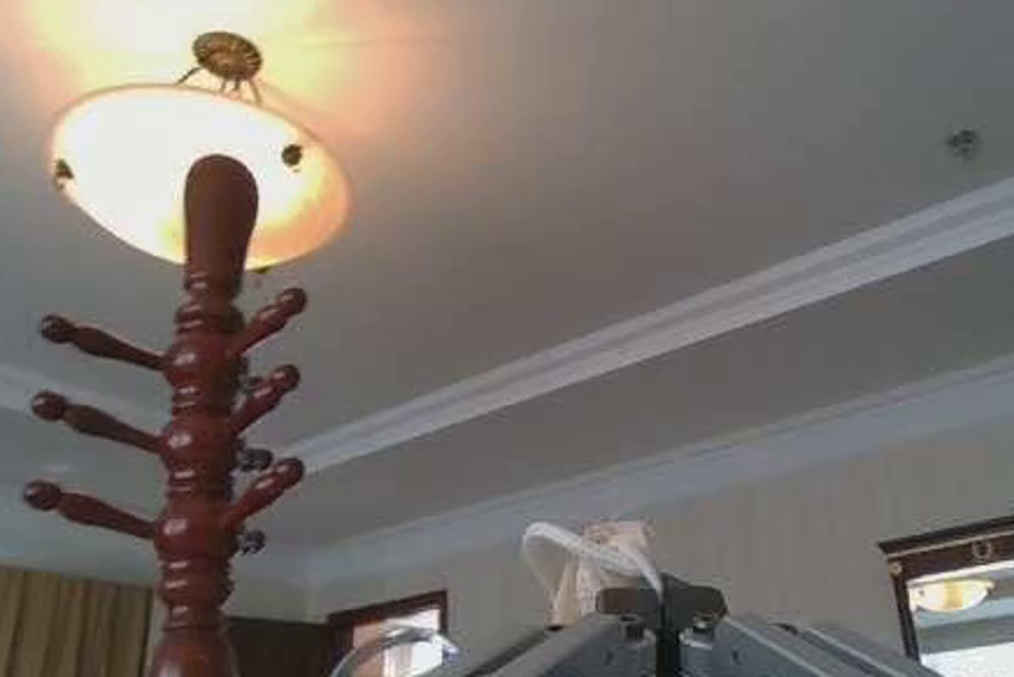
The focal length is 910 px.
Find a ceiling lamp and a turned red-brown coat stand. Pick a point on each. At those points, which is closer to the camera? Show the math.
Ceiling lamp: at (940, 596), depth ≈ 337.4 cm
Turned red-brown coat stand: at (196, 531), depth ≈ 90.8 cm
Comparison: 90.8 < 337.4
Closer: turned red-brown coat stand
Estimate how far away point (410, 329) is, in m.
3.225
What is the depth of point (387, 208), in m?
2.563
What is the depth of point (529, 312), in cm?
317.8
